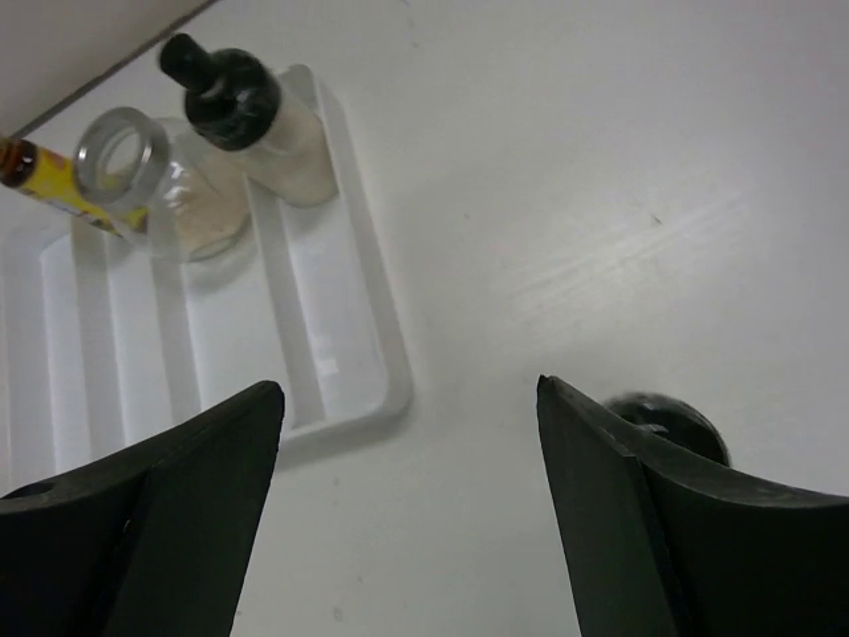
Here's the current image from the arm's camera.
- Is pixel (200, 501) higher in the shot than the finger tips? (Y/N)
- N.
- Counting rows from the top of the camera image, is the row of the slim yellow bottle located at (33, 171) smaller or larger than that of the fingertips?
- Smaller.
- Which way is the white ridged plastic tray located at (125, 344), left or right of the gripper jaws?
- Left.
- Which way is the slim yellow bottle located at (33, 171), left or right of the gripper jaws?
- Left.
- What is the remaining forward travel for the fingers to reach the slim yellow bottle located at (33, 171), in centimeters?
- 23.7 cm.
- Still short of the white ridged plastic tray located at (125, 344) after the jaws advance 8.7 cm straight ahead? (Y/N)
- Y.
